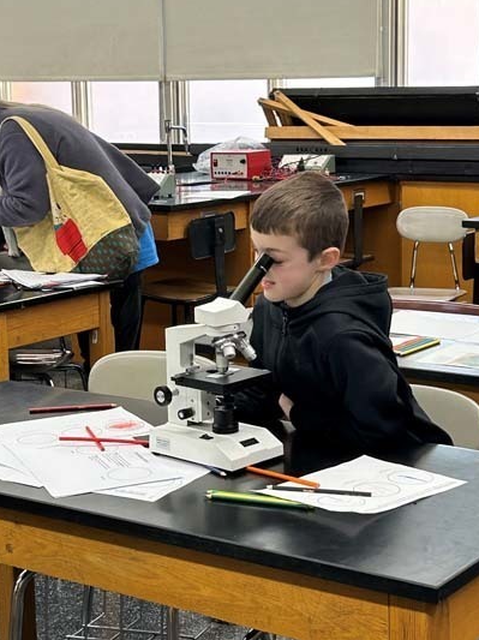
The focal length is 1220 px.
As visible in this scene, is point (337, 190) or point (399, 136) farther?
point (399, 136)

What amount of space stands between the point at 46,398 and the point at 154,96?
6399 millimetres

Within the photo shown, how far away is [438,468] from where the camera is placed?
1.92 metres

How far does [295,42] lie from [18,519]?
6176 millimetres

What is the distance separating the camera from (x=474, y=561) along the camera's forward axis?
1530 mm

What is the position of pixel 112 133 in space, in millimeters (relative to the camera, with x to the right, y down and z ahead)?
(-921, -1347, 8829)

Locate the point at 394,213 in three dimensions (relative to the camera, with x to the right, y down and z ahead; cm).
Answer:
(85, -59, 670)

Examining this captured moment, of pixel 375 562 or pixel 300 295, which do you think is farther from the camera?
pixel 300 295

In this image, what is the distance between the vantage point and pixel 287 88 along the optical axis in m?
7.46

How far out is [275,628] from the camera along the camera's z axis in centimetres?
162

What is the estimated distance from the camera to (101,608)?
10.4ft

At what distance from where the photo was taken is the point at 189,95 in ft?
27.7

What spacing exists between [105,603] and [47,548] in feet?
4.53

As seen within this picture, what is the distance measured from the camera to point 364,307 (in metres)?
2.18

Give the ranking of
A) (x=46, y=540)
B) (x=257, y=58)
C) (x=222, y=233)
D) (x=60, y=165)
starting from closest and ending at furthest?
(x=46, y=540)
(x=60, y=165)
(x=222, y=233)
(x=257, y=58)

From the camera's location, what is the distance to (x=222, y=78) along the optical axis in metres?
8.04

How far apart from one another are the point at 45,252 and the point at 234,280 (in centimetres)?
202

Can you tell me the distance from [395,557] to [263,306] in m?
0.88

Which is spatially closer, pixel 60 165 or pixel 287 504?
pixel 287 504

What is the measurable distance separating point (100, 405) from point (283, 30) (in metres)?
5.73

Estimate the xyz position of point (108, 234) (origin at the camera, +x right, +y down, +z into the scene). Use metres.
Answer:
(-0.43, -0.28, 4.04)

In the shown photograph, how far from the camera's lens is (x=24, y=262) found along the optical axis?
424cm

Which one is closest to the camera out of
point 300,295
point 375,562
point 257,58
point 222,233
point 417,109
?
point 375,562
